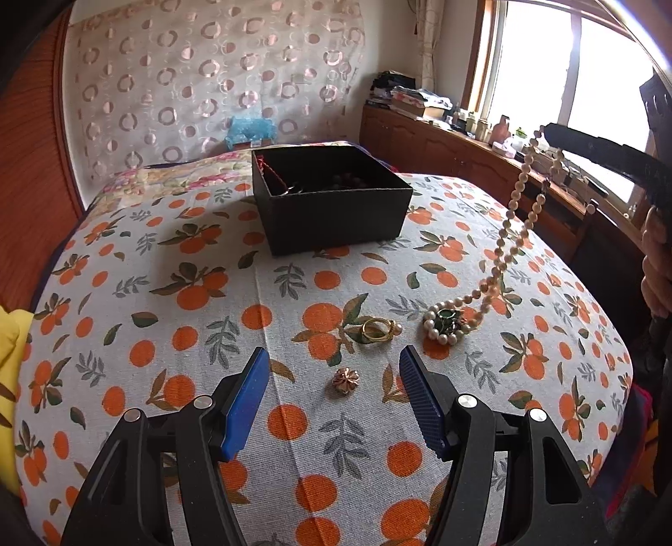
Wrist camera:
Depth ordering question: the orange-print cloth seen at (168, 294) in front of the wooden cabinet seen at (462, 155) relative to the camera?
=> yes
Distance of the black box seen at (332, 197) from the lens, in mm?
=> 188 mm
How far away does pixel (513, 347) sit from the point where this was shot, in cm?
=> 17.2 cm
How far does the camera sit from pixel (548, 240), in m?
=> 0.924 m
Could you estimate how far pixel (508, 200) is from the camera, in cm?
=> 107.3 cm
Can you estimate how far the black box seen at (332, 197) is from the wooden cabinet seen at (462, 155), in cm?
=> 146.6 cm
